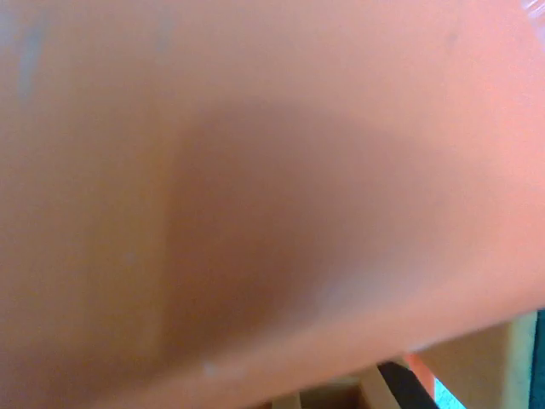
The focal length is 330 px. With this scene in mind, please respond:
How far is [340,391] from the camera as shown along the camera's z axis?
59 millimetres

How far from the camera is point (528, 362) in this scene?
3.08 inches

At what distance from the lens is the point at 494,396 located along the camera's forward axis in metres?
0.081

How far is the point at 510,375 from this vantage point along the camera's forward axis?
0.259 feet

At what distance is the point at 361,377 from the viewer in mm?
59

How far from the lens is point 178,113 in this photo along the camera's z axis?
8.7cm

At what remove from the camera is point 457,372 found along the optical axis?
0.297 feet
